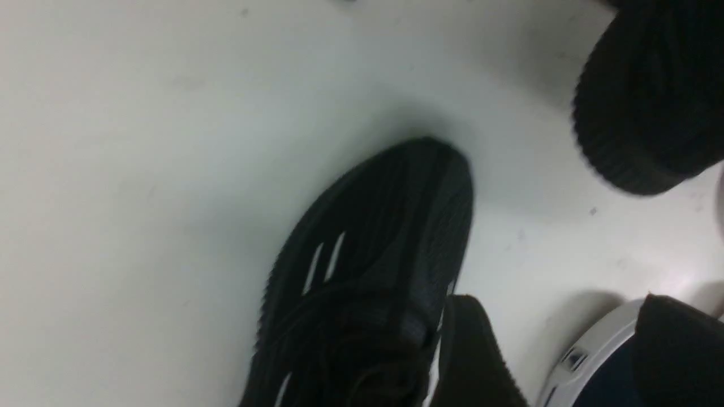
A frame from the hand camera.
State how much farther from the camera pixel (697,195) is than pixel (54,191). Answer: 131 millimeters.
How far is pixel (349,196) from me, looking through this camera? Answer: 276 millimeters.
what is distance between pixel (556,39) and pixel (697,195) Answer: 164 millimeters.
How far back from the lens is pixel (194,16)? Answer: 283 millimeters.
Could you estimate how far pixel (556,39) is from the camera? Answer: 358 millimeters.
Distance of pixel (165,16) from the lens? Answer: 279 millimeters.
